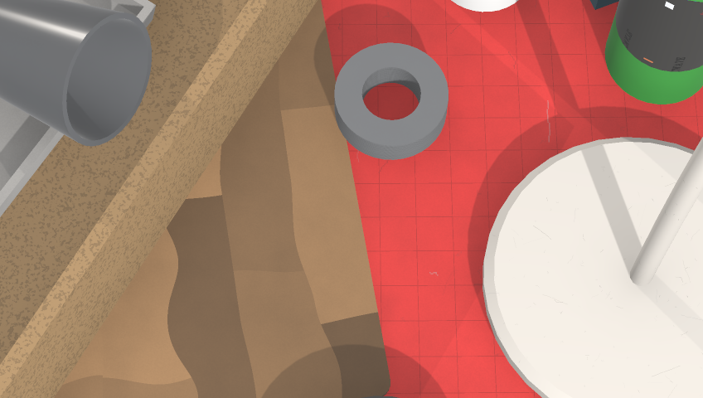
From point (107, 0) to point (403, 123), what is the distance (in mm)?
176

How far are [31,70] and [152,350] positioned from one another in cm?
16.2

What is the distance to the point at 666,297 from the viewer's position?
33.08 inches

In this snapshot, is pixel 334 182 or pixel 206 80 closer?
pixel 206 80

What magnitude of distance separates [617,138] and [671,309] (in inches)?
4.00

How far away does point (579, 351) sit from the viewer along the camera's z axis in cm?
82.9

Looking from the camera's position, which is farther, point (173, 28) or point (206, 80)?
point (173, 28)

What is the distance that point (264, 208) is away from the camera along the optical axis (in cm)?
87.6

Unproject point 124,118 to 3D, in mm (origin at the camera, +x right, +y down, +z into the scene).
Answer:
(-115, -41, 825)

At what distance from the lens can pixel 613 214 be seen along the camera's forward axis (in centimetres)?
85.8

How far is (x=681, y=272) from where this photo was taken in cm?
84.5

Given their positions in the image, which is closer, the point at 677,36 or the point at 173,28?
the point at 677,36

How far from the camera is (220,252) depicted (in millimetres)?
866

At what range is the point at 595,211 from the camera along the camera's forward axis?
858 mm

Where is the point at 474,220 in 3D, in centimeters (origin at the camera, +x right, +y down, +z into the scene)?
(6.6, 1.2, 87.5)

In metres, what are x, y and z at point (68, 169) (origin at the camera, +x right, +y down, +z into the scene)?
(-0.154, -0.016, 0.883)

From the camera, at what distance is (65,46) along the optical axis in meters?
0.774

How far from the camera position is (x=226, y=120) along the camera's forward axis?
87.7cm

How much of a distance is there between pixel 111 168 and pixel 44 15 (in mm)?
119

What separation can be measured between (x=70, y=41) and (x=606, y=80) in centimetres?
30.7

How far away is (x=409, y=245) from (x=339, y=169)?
0.188 feet
